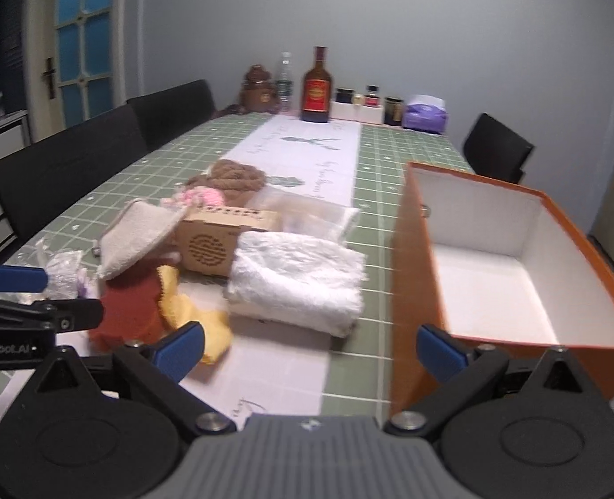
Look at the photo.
Relative to the camera, point column 128, row 417 sits at a depth of 52 mm.
The distance from the camera to point column 358, row 25 is 957 mm.
The camera sees point column 74, row 104 at a depth of 1386 mm.
